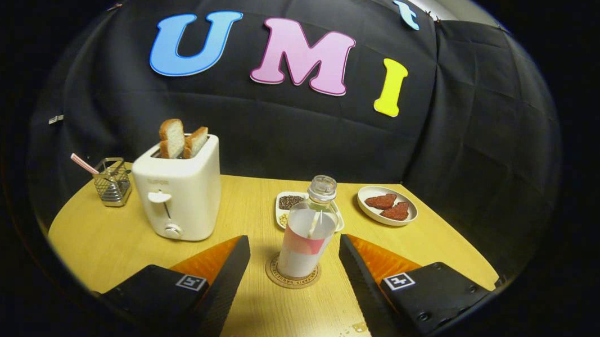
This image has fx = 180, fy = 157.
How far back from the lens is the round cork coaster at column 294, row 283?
~0.233 m

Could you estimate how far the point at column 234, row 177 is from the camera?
~0.546 m

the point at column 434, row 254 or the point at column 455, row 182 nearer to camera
the point at column 434, row 254

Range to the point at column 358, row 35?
~0.541 m

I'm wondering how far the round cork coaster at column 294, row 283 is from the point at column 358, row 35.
~0.933 m

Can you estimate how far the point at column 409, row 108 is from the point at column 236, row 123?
~0.822 m

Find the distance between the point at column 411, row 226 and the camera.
~0.442 m

